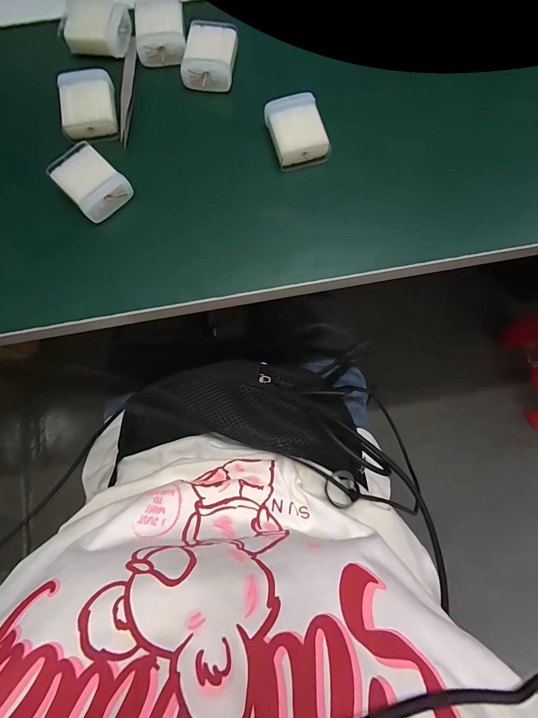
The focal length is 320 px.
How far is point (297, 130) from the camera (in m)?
0.253
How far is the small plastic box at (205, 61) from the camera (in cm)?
27.8
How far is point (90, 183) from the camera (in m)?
0.243
